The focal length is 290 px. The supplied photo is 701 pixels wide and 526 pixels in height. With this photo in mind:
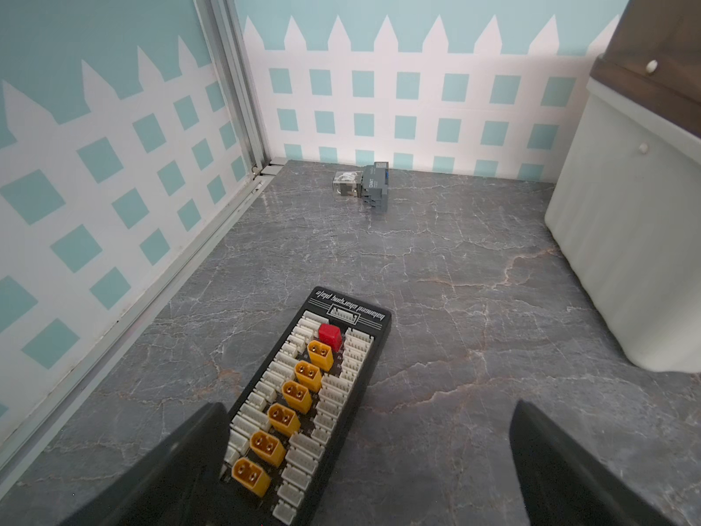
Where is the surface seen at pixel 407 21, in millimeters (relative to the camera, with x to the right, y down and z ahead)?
(67, -265, 333)

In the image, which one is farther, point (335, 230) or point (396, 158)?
point (396, 158)

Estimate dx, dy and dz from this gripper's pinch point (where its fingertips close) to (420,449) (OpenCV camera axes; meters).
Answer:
(0.037, 0.055, 0.078)

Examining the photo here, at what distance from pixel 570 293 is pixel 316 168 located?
332mm

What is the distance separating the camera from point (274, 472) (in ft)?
0.519

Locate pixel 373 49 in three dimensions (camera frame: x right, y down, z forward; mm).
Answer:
(30, -251, 360)

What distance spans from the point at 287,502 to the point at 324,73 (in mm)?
427

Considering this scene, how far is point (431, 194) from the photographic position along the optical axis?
1.179ft

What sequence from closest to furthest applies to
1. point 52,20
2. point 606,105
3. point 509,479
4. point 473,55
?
1. point 509,479
2. point 606,105
3. point 52,20
4. point 473,55

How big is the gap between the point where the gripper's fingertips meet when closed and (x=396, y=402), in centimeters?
10.8

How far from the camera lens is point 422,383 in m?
0.201

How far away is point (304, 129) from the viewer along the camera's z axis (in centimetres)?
45.2

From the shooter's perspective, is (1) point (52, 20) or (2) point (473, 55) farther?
(2) point (473, 55)

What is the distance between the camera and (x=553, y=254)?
10.85 inches

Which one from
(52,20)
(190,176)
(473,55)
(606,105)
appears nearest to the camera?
(606,105)

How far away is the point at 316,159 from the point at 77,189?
0.975 ft

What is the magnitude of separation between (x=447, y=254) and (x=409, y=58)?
0.790ft

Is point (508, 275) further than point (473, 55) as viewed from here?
No

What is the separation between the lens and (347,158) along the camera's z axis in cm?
46.3

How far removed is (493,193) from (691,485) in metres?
0.280

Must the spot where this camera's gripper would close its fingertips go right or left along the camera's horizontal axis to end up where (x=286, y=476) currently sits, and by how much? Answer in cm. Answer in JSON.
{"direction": "left", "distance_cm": 3.8}

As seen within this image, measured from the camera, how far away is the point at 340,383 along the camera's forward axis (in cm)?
18.7

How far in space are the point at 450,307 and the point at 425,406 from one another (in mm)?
81

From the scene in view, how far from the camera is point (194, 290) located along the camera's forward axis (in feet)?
0.904

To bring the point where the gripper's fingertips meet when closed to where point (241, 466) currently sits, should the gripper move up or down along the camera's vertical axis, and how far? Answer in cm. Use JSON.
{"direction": "down", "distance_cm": 4.9}

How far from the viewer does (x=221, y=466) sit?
0.089 m

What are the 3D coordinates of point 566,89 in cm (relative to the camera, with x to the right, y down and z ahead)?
(25.9, -19.4, 33.3)
